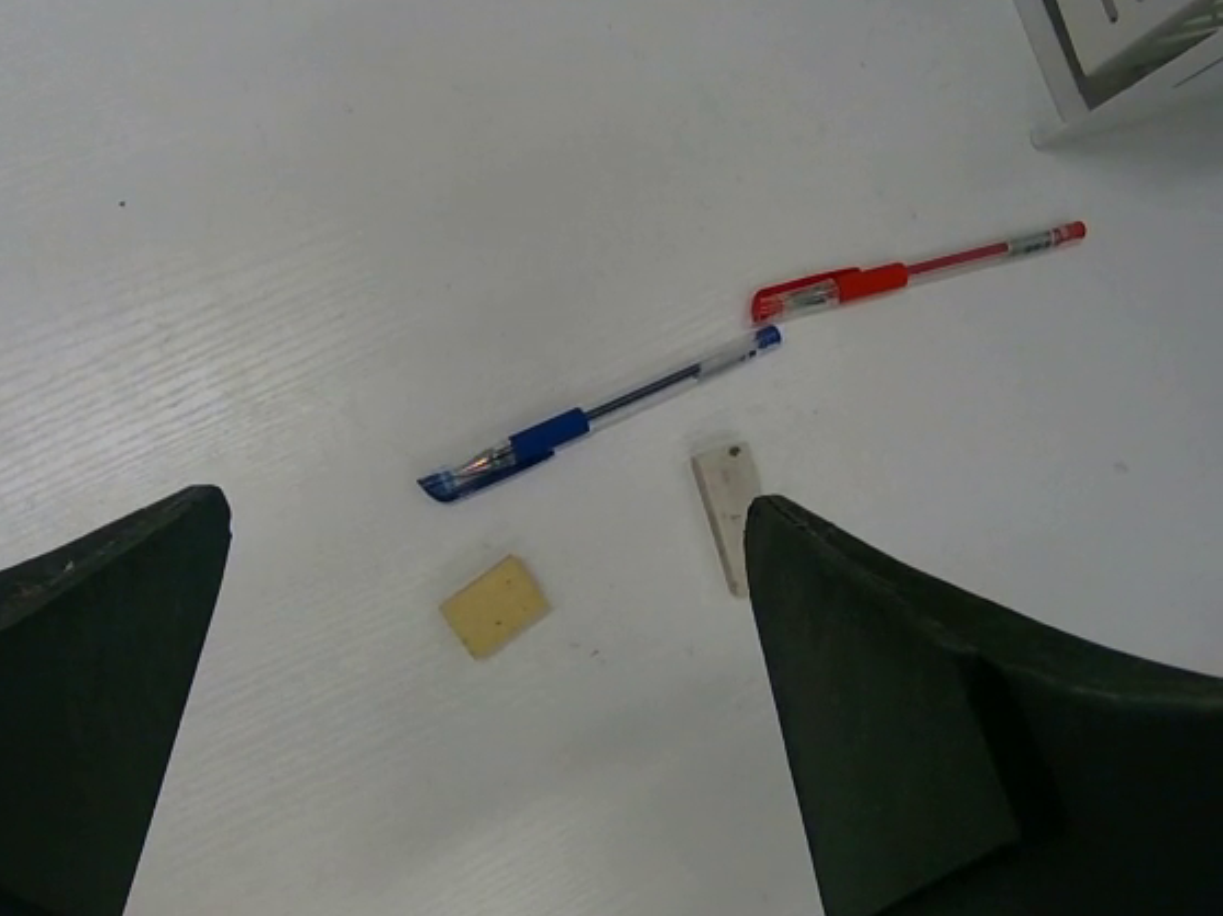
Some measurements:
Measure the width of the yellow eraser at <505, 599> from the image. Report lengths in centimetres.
3.2
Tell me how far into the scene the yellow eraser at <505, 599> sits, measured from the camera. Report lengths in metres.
0.297
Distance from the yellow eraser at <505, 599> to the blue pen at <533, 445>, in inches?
2.2
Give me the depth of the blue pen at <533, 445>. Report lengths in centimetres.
31.1
